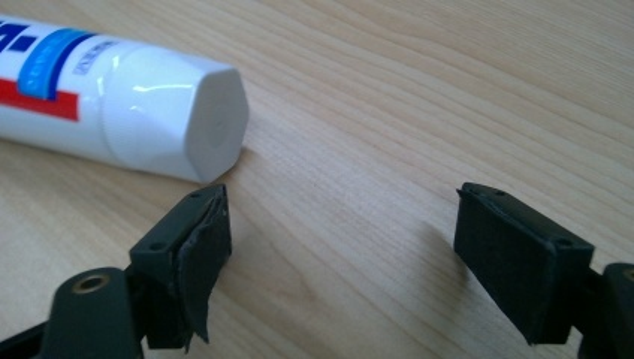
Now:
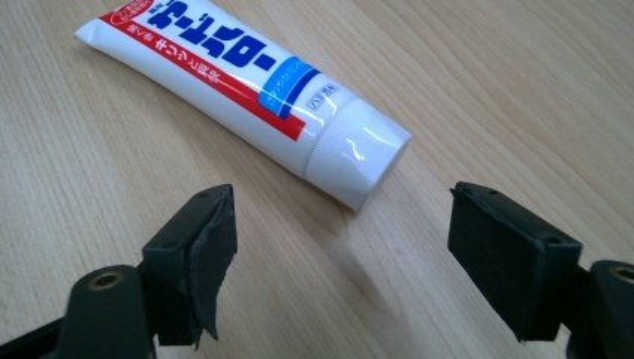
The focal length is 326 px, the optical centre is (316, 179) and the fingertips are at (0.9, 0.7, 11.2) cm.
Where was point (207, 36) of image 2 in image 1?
out of view
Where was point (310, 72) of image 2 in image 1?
[81, 37]
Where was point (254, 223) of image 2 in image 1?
[93, 243]
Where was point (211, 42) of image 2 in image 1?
out of view
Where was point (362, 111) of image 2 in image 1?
[150, 55]
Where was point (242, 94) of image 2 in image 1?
[1, 90]
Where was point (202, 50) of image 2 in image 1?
out of view
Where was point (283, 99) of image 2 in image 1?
[45, 76]
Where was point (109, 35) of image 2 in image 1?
out of view
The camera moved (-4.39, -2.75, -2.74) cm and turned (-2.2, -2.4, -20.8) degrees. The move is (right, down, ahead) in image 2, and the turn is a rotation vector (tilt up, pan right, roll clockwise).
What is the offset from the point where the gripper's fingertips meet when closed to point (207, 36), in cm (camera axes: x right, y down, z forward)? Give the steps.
In image 1: out of view, so can't triangulate
Estimated depth ~ 13.7 cm
Right of the camera = (x - centre x) * depth / focal length = (207 - 316) * 13.7 / 326 = -4.6 cm
Down from the camera = (y - centre y) * depth / focal length = (36 - 179) * 13.7 / 326 = -6.0 cm
From the fingertips = (right, down, depth) - fingertips = (-4.6, -6.0, 13.7) - (0.9, 0.7, 11.2) = (-5.5, -6.7, 2.5) cm
Between the fingers? no
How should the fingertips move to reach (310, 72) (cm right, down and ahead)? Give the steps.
In image 1: (81, 37)
Lens distortion: small
With the camera's turn undone = (81, 37) rotated by (2.2, 2.4, 20.8) degrees = (163, -46)
Shift in x = 163 - 310 = -147 px
Pixels from centre = 163 - 316 = -153 px
Depth = (focal length * move right - pixels from centre * move ahead) / shift = (326 * (-4.39) - (-153) * (-2.74)) / (-147) = (-1431.14 - 419.22) / (-147) = -1850.36 / (-147) = 12.6 cm
Right of the camera = (x - centre x) * depth / focal length = (310 - 316) * 12.6 / 326 = -0.2 cm
Down from the camera = (y - centre y) * depth / focal length = (72 - 179) * 12.6 / 326 = -4.1 cm
From the fingertips = (right, down, depth) - fingertips = (-0.2, -4.1, 12.6) - (0.9, 0.7, 11.2) = (-1.1, -4.8, 1.4) cm
Between the fingers? no
